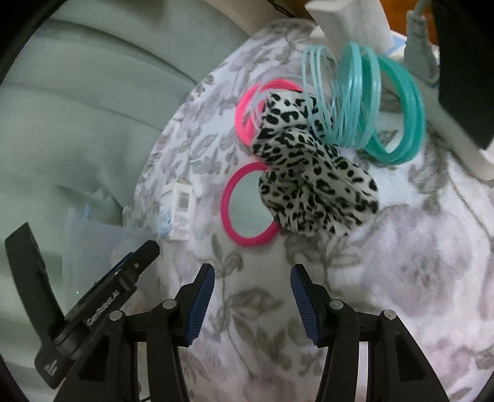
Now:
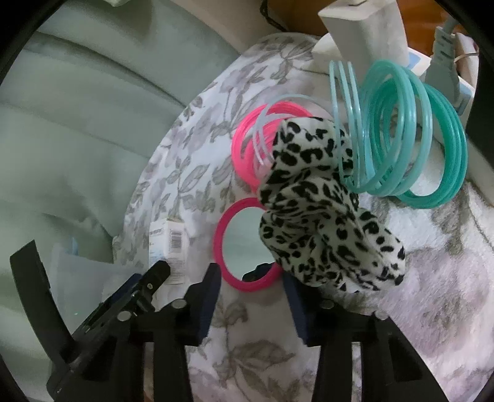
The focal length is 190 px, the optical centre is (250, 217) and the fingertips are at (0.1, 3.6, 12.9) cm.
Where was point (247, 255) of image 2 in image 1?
[249, 216]
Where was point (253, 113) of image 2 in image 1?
[254, 87]
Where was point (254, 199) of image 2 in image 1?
[257, 164]
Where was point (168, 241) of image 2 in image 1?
[177, 200]
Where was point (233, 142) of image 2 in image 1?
[237, 112]
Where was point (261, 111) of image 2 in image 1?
[259, 86]
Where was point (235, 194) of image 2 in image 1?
[238, 157]
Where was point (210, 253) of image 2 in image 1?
[215, 210]
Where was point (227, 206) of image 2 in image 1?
[231, 168]
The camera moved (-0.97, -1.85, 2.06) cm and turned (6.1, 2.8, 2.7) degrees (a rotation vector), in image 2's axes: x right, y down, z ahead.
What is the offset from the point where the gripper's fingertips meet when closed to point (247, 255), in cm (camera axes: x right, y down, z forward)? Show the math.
Same point in image 1: (249, 216)
Lens distortion: too large to triangulate
Depth by eye ≈ 14.0 cm
Right of the camera = (x - centre x) · depth / focal length = (247 - 250) · 14.0 / 190 = -0.2 cm
Down from the camera = (y - centre y) · depth / focal length = (255 - 217) · 14.0 / 190 = 2.8 cm
Offset = (right, down, depth) - fingertips = (-0.2, 2.8, 14.0) - (0.1, 3.6, 12.9) = (-0.3, -0.8, 1.1) cm
If I closed now, would that point be between the fingertips? maybe
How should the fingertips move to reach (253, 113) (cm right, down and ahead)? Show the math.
Same point in image 1: (254, 87)
Lens distortion: significant, but it mostly cancels in the depth
Without the rotation = (254, 87) rotated by (-6.1, -2.8, -2.7) degrees = (239, 115)
Shift in x = 239 - 253 = -14 px
Pixels from centre = 239 - 250 = -11 px
Depth = (focal length · move right - pixels from centre · move ahead) / shift = (190 · (-0.97) - (-11) · 2.06) / (-14) = (-184.3 - (-22.66)) / (-14) = -161.64 / (-14) = 11.5 cm
Right of the camera ≈ 0.2 cm
Down from the camera ≈ -7.1 cm
Offset = (right, down, depth) - fingertips = (0.2, -7.1, 11.5) - (0.1, 3.6, 12.9) = (0.1, -10.7, -1.4) cm
If I closed now, would that point be between the fingertips? no
